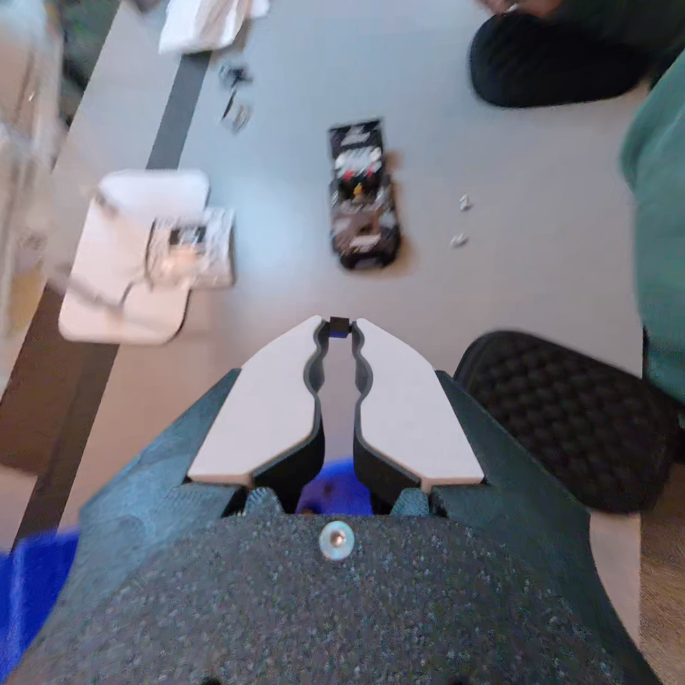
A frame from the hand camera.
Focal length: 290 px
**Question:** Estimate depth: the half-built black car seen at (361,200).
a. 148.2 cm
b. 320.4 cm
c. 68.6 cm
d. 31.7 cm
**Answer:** d.

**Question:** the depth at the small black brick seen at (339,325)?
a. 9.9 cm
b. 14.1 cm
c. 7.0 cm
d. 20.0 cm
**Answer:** b.

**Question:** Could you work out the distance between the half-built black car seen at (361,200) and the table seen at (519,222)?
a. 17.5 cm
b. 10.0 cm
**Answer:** a.

